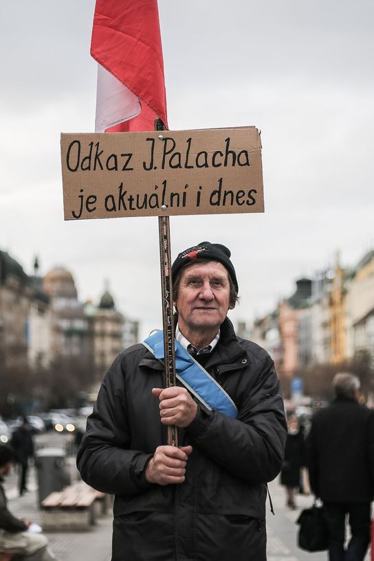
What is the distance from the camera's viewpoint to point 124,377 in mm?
4202

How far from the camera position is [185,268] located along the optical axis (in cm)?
440

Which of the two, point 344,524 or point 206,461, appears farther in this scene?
point 344,524

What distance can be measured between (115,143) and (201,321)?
81cm

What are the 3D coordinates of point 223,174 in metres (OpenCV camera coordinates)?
(0.15, -0.43, 4.33)

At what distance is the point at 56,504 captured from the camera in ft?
49.3

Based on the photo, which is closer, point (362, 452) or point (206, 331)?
point (206, 331)

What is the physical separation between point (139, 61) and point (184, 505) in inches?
79.5

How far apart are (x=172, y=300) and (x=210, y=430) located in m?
0.56

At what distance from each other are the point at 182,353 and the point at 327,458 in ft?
15.5

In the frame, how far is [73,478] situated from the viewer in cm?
2947

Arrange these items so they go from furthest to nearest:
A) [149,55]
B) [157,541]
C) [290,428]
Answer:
[290,428]
[149,55]
[157,541]

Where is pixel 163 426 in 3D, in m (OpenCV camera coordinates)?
(-0.09, 0.55, 4.04)

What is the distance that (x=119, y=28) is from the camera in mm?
4815

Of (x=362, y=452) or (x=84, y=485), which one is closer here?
(x=362, y=452)

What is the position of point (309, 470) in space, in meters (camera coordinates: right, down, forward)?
(1.01, 1.56, 8.79)

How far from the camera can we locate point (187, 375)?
4.10 m

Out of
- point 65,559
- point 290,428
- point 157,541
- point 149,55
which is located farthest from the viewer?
point 290,428

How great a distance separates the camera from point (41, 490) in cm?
1868

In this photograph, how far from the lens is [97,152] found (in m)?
4.38

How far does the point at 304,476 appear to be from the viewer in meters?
24.2

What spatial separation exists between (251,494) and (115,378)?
0.69 metres

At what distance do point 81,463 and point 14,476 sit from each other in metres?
28.7
